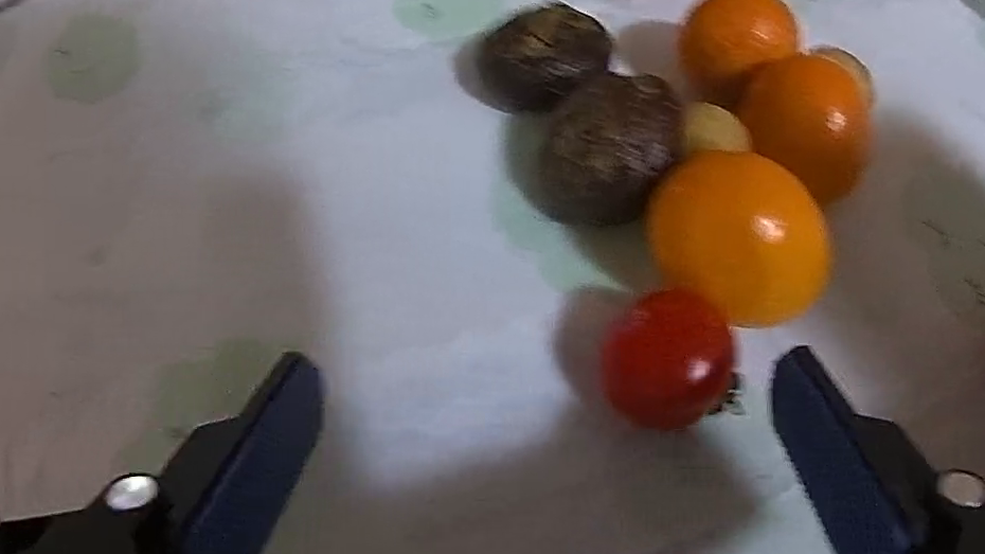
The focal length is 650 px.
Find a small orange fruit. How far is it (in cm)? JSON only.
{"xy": [738, 233], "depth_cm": 13.0}
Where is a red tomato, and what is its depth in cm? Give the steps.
Pixel: (667, 358)
Edge pixels: (602, 359), (734, 359)
Size in the image = 734 - 602 = 132 px
Physical size ≈ 2.7 cm
Depth = focal length · physical size / size in the image = 650 · 2.7 / 132 = 13.3 cm
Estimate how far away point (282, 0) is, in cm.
24.0
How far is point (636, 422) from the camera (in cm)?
12.6
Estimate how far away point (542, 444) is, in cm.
13.2
